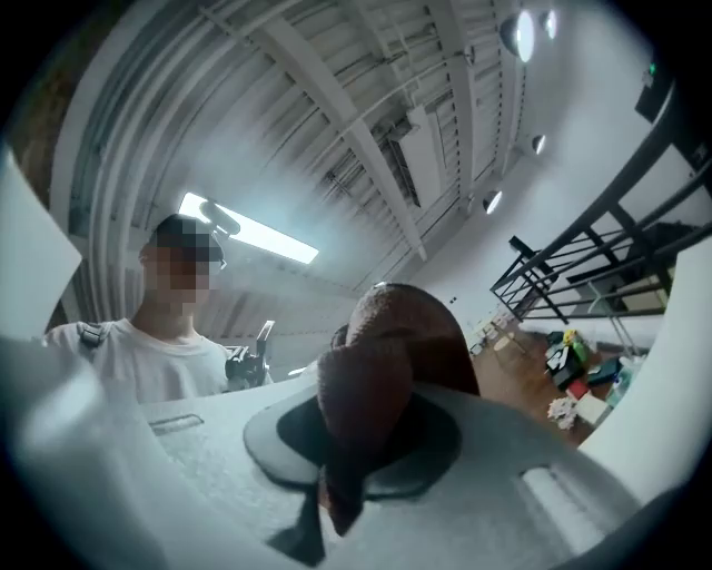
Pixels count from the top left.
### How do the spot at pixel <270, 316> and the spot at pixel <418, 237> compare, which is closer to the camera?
Closer: the spot at pixel <270, 316>

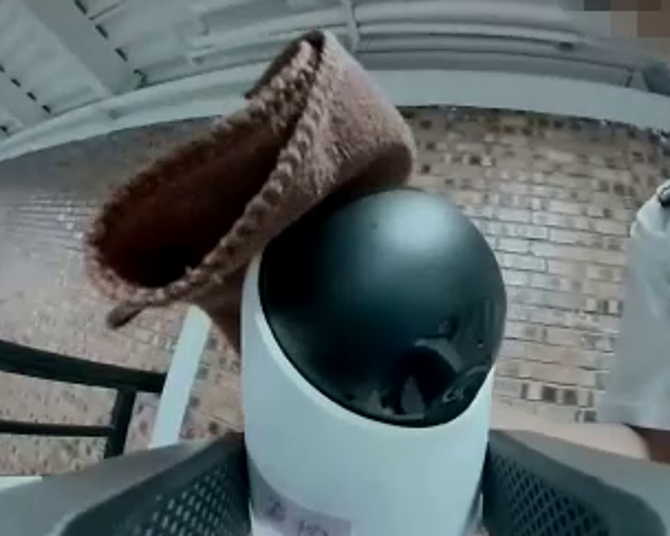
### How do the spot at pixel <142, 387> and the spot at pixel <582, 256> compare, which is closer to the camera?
Closer: the spot at pixel <582, 256>

